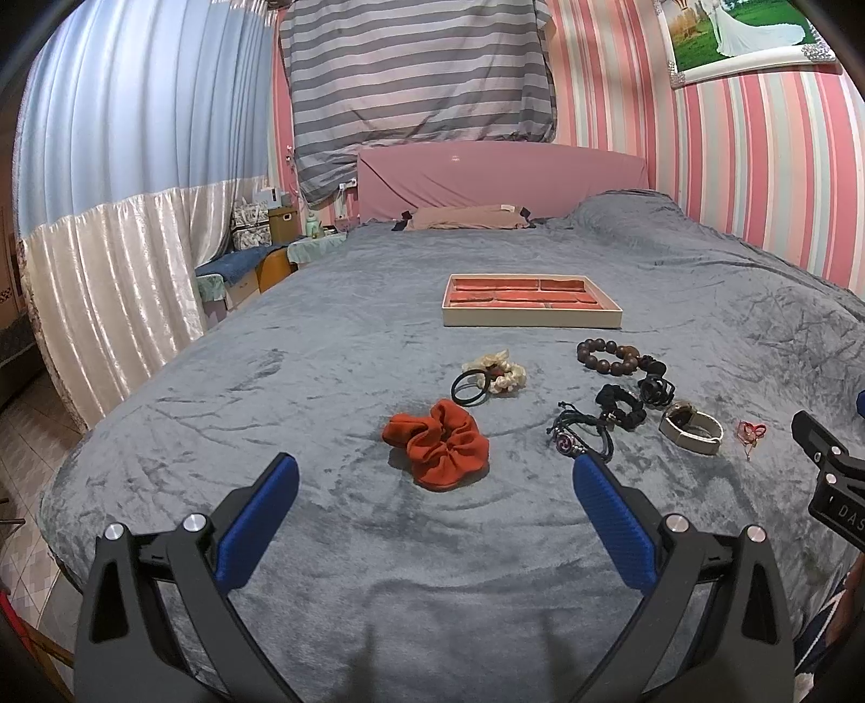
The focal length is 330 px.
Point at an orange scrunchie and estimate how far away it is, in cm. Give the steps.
Pixel: (439, 443)
Opposite edges: (419, 416), (464, 482)
Size in the image = sqrt((464 - 419)^2 + (482 - 416)^2) = 80 px
Real size ≈ 6.9 cm
Depth = focal length * real size / size in the image = 330 * 6.9 / 80 = 28.5 cm
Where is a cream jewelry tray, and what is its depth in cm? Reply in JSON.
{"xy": [533, 318], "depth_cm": 55.8}
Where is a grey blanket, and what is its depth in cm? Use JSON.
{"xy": [324, 378], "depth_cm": 44.6}
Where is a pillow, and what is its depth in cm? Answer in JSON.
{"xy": [464, 216], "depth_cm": 183.2}
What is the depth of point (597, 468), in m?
0.096
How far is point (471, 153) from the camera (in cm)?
184.0
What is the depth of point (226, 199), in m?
1.669
